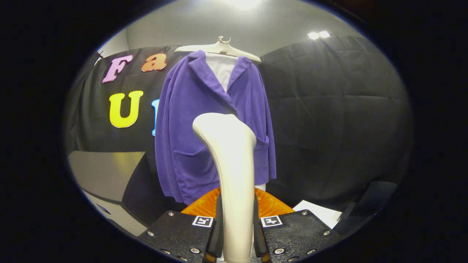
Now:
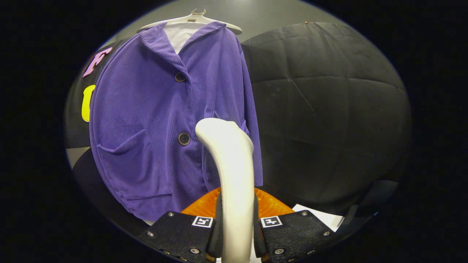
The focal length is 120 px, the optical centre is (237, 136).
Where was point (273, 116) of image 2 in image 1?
[285, 128]
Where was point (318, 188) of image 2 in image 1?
[320, 186]
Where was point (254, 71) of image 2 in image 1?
[269, 88]
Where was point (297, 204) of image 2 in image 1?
[302, 201]
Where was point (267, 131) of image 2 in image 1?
[280, 140]
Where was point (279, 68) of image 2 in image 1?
[290, 88]
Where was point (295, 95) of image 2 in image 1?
[302, 111]
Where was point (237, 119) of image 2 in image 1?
[261, 135]
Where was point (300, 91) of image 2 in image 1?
[306, 108]
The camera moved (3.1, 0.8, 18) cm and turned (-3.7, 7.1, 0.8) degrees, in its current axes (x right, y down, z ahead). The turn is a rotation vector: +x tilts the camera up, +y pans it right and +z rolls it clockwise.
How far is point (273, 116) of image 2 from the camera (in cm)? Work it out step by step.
Match in image 1: (285, 128)
Lens distortion: small
Corrected for the turn = (285, 128) rotated by (3.7, -7.1, -0.8) degrees = (269, 120)
Shift in x = 269 - 273 = -4 px, too small to triangulate
Estimated depth ≈ 64.7 cm
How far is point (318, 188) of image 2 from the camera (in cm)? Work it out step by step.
Match in image 1: (320, 186)
Lens distortion: too large to triangulate
Estimated depth ≈ 46.2 cm
